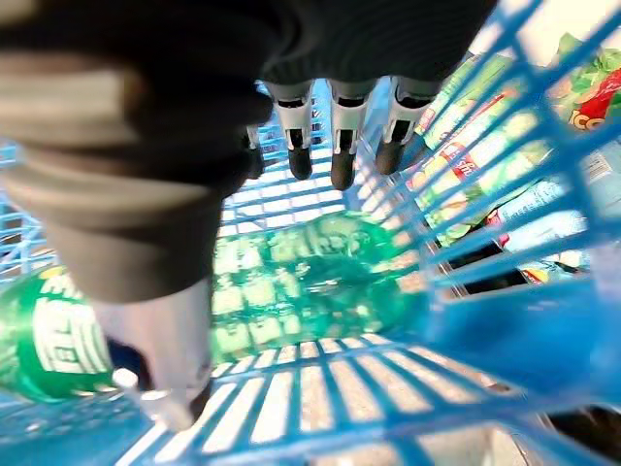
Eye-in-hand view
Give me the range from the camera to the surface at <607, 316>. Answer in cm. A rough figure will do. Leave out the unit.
10

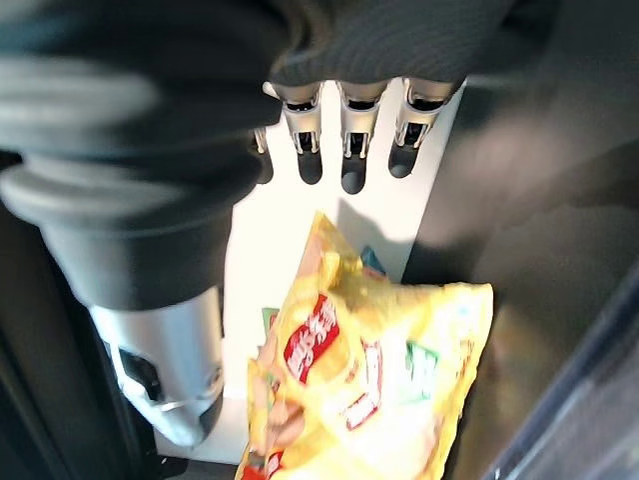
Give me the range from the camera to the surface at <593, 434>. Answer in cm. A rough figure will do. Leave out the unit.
13

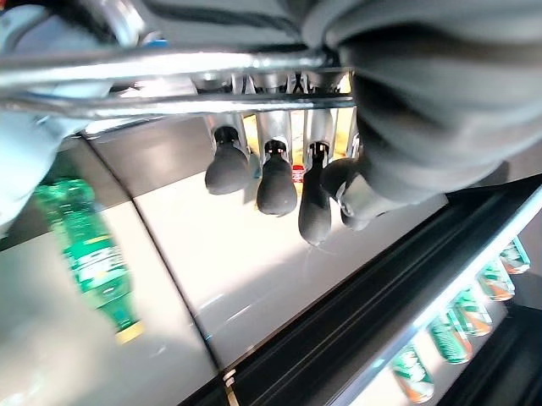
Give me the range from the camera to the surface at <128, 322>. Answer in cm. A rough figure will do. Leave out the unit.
33

